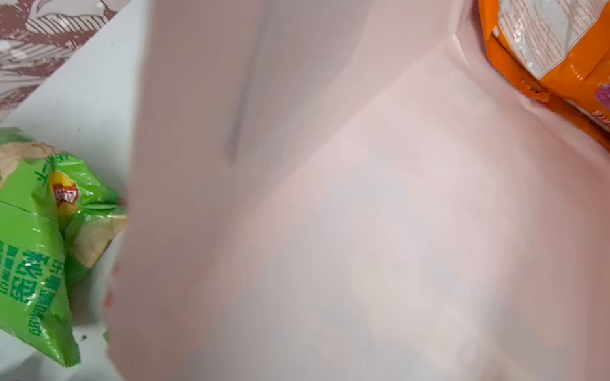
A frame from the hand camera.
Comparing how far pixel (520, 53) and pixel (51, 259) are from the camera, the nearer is pixel (520, 53).
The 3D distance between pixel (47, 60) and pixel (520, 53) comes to 0.48 metres.
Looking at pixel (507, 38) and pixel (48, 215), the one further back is pixel (48, 215).
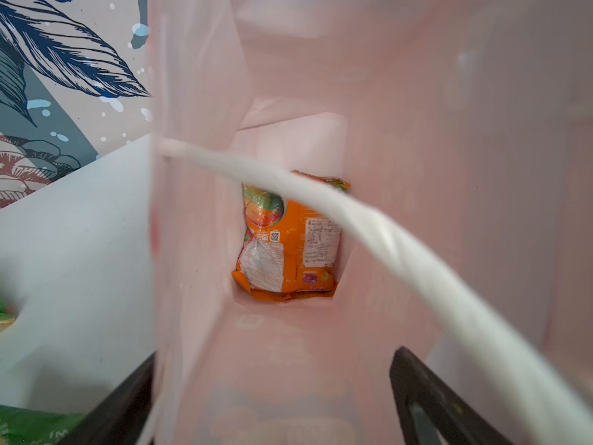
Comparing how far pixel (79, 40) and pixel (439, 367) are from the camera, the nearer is pixel (439, 367).
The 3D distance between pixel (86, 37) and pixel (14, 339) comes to 0.40 metres.
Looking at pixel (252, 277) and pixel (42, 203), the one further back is pixel (42, 203).
